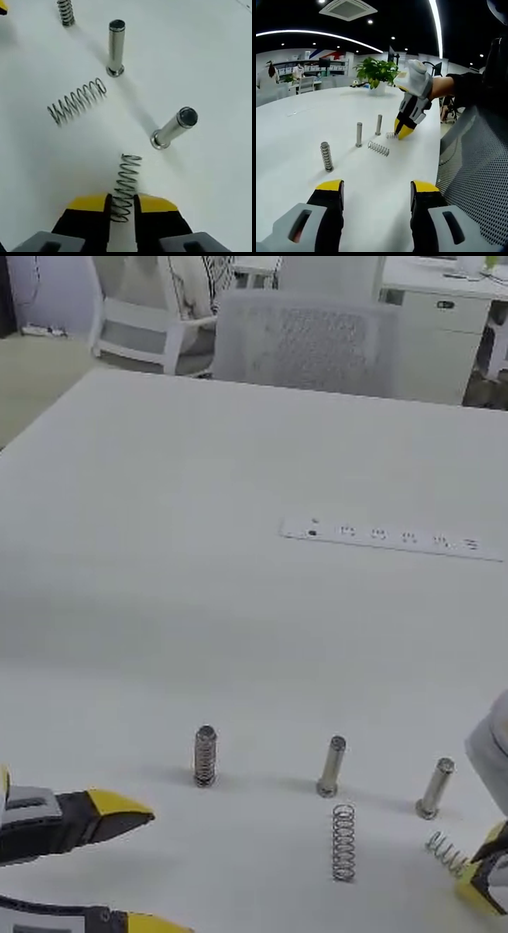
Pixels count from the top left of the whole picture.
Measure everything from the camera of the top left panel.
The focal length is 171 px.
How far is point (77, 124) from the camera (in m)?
0.142
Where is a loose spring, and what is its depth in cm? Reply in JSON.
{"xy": [78, 102], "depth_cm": 14.9}
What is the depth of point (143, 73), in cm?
16.2
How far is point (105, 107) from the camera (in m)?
0.149
